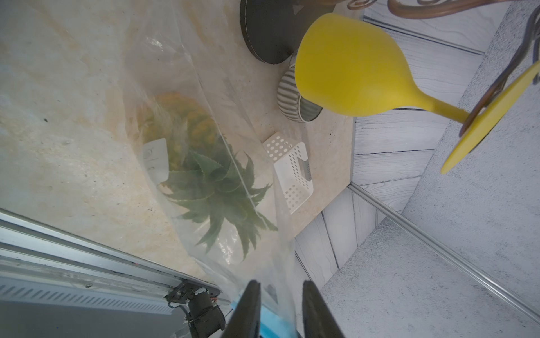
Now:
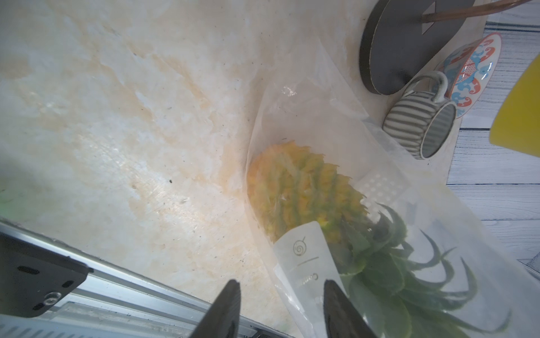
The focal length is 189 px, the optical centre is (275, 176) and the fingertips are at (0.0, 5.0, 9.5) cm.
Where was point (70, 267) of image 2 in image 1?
out of view
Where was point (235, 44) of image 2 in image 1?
out of view
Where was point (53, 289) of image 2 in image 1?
out of view
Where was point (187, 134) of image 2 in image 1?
[57, 73]
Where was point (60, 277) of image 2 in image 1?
out of view
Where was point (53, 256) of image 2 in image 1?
out of view
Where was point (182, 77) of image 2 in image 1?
[38, 12]
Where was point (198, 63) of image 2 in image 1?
[57, 3]
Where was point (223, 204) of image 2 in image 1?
[116, 150]
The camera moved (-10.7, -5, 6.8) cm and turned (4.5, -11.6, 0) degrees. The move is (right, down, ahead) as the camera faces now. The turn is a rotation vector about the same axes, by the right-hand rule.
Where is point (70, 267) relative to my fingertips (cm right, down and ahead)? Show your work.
In image 1: out of view, so can't triangulate
Depth ≈ 20.1 cm
Right of the camera ≈ -21.9 cm
Down from the camera ≈ 9.0 cm
Offset = (right, down, depth) - fingertips = (-21.9, 9.0, 20.1) - (0.0, 5.0, 9.5) = (-21.9, 4.0, 10.6) cm
If I closed now, would that point be between the fingertips? no
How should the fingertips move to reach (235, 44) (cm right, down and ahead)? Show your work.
In image 1: out of view, so can't triangulate
Depth ≈ 18.7 cm
Right of the camera ≈ -4.0 cm
Down from the camera ≈ -12.3 cm
Offset = (right, down, depth) - fingertips = (-4.0, -12.3, 18.7) - (0.0, 5.0, 9.5) = (-4.0, -17.3, 9.2) cm
If I closed now, would that point be between the fingertips? no
